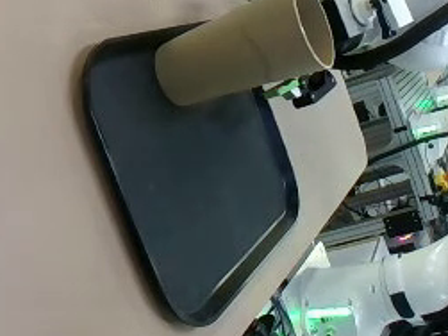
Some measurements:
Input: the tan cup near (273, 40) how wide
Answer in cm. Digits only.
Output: 6.9
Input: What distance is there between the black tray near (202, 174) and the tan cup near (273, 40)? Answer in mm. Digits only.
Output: 168
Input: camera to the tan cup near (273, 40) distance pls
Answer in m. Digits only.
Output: 0.550
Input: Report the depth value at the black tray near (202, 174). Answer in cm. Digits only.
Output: 64.1
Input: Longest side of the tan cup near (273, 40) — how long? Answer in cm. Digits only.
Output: 16.8
